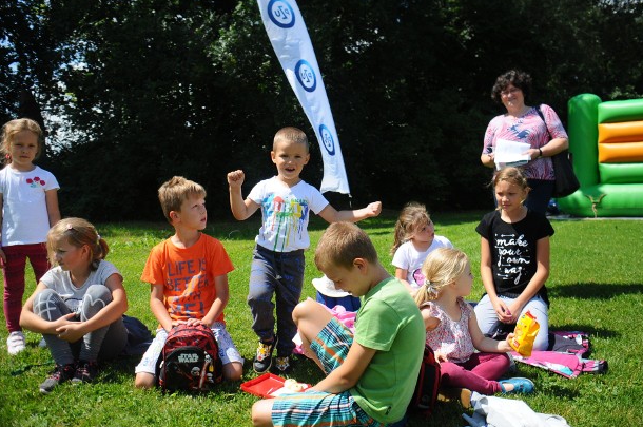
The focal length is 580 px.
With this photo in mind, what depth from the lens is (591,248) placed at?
8.48 metres

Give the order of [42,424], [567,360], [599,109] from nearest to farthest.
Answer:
[42,424], [567,360], [599,109]

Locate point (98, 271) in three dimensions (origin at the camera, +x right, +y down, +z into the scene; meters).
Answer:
(-1.53, 0.40, 4.01)

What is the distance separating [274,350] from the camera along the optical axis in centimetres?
432

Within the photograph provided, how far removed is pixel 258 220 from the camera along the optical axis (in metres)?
15.0

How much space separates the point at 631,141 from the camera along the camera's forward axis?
11869 millimetres

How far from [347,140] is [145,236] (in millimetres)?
7238

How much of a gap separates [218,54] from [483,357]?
40.6 feet

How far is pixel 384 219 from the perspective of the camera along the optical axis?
15.3m

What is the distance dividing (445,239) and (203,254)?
1968 mm

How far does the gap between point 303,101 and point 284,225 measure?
1246 mm

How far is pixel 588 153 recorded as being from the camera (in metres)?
12.2

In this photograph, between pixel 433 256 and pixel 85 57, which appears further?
pixel 85 57

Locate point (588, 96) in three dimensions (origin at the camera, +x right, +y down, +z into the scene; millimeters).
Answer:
(5720, -2504, 12431)

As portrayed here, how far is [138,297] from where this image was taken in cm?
620

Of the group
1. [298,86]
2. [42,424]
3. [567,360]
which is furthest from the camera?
[298,86]

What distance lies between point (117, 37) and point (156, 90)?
61.1 inches

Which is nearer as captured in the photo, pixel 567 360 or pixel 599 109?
pixel 567 360

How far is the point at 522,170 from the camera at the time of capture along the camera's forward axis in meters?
5.34

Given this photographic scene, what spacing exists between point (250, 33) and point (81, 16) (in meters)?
4.52

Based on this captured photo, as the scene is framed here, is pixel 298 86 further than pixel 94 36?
No

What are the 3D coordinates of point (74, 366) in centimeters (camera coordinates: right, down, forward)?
(-162, 100, 381)

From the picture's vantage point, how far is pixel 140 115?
14965 millimetres
